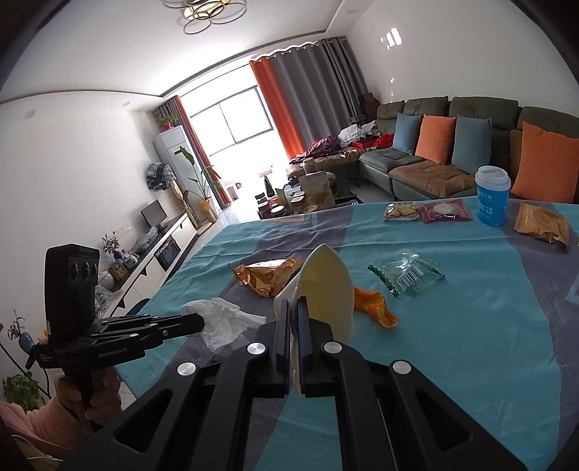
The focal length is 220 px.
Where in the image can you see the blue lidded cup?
[492, 199]

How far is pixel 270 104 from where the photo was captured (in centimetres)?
303.7

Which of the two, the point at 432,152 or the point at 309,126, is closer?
the point at 432,152

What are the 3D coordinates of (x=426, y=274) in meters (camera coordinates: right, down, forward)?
(0.141, 0.024, 0.201)

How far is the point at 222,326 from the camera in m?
0.186

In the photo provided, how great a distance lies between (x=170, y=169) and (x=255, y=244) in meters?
3.233

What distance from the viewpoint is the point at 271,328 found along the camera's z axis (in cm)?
9.4

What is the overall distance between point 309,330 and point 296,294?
0.099ft

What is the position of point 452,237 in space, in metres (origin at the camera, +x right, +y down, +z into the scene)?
(0.216, -0.018, 0.242)

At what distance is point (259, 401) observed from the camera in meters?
0.164

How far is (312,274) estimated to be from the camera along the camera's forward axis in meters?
0.125

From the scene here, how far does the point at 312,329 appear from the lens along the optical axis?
9.2cm

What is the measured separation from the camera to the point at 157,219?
2.547m

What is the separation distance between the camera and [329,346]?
79 millimetres

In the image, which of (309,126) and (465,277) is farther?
(309,126)

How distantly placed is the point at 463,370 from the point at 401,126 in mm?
2277

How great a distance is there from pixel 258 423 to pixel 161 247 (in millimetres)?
2449

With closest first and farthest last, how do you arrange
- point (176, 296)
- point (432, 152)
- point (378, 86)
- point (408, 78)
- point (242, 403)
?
point (242, 403) < point (176, 296) < point (432, 152) < point (408, 78) < point (378, 86)
